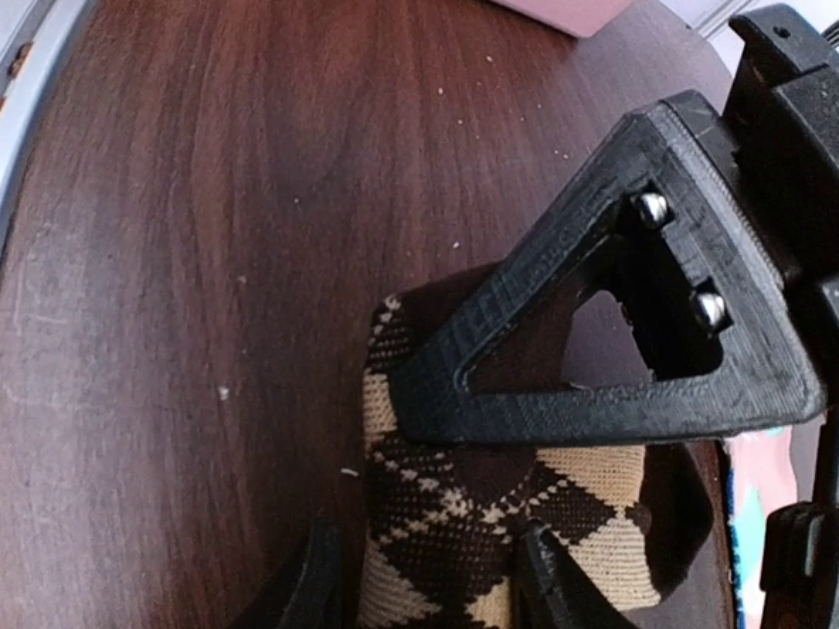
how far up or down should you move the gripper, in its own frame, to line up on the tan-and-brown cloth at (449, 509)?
0.6 inches up

